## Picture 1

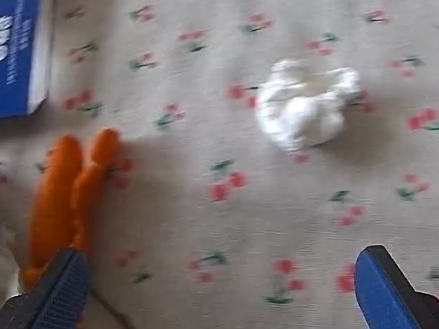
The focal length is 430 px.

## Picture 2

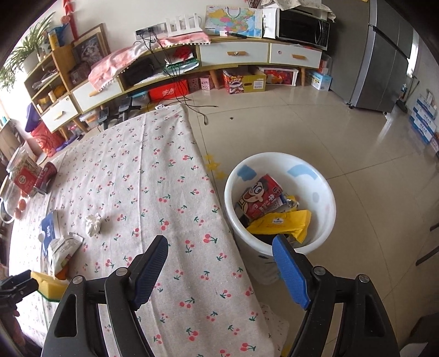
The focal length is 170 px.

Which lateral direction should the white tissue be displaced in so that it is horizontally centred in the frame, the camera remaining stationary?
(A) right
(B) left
A
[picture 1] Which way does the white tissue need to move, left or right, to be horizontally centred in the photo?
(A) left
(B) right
A
